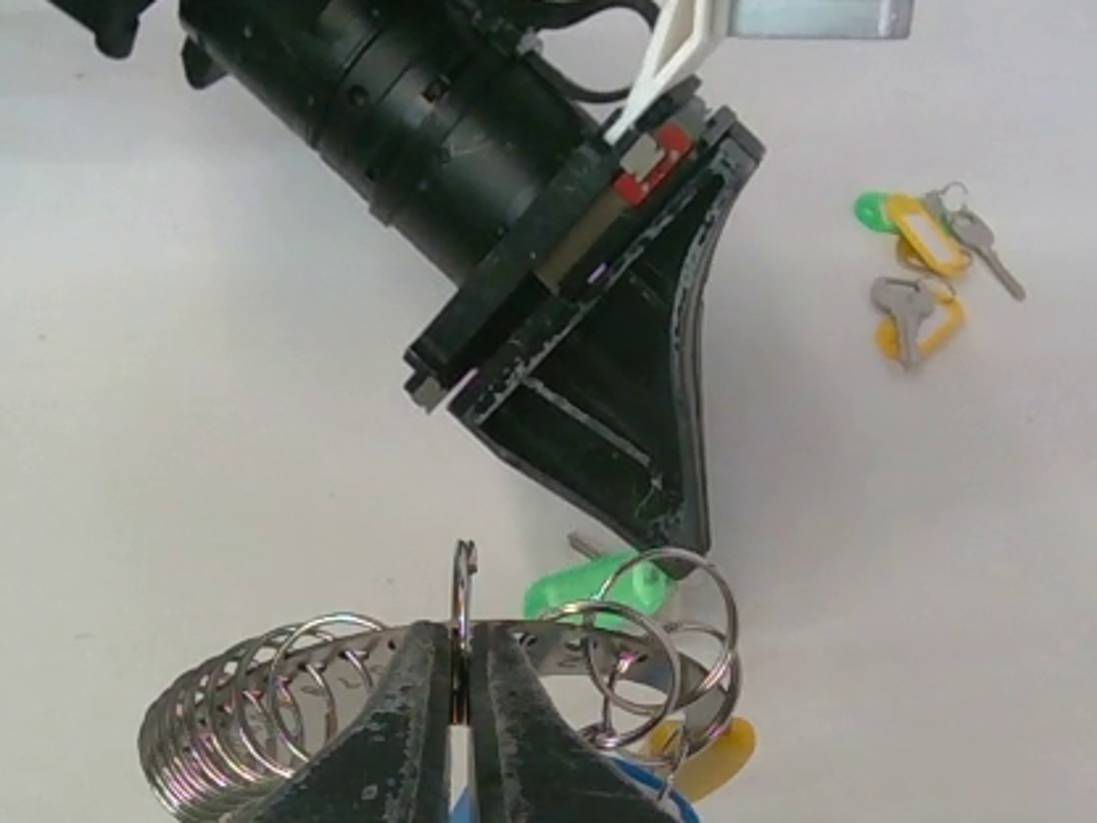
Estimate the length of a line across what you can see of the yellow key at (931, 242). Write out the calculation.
Physical size ≈ 4.8 cm
Opposite edges: (888, 198), (962, 273)
Size in the image = √((962 - 888)² + (273 - 198)²) = 105 px
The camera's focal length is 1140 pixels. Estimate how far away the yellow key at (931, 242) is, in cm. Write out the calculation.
Depth = focal length · physical size / size in the image = 1140 · 4.8 / 105 = 52.1 cm
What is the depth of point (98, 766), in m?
0.317
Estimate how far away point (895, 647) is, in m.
0.388
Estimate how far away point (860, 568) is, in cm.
40.3
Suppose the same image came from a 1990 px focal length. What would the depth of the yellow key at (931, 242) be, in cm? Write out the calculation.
Depth = focal length · physical size / size in the image = 1990 · 4.8 / 105 = 91.0 cm
